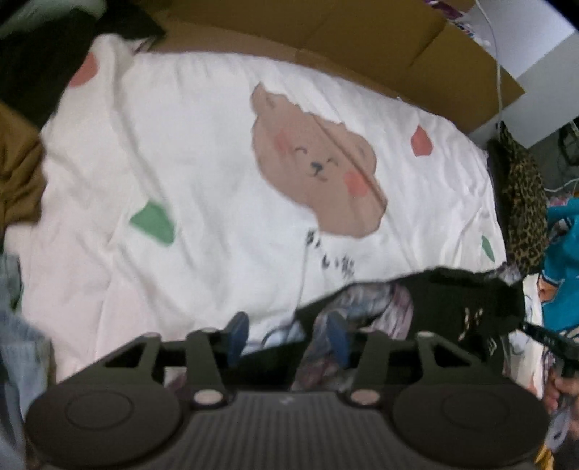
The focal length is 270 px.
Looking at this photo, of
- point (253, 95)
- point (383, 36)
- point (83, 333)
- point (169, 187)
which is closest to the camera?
point (83, 333)

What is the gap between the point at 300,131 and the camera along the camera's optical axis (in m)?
0.321

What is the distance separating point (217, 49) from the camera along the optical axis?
1.162 ft

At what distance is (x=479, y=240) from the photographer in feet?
1.308

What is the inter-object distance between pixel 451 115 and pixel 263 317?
2.095 feet

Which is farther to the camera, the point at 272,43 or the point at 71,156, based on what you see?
the point at 272,43

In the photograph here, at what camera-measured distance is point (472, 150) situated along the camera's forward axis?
1.514 ft

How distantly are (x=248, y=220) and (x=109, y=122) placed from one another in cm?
20.2

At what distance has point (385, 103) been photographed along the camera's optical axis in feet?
1.367

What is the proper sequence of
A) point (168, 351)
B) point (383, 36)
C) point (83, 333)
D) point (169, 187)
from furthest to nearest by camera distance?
1. point (383, 36)
2. point (169, 187)
3. point (83, 333)
4. point (168, 351)

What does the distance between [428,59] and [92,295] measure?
664 millimetres

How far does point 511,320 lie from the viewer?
276 millimetres

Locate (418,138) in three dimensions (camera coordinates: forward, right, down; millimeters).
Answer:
(415, 233, -202)

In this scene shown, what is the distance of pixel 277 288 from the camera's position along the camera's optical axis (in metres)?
0.254

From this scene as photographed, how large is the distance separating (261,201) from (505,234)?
0.494 m

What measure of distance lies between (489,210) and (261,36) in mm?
574

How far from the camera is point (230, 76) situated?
309 millimetres

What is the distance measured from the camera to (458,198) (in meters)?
0.400

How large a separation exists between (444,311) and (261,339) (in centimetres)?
20.2

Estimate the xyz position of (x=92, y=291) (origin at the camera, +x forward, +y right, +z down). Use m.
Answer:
(0.195, -0.177, 0.037)

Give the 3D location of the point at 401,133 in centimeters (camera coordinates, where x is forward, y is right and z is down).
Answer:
(40.2, 19.2, -20.0)

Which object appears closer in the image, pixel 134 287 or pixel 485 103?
pixel 134 287
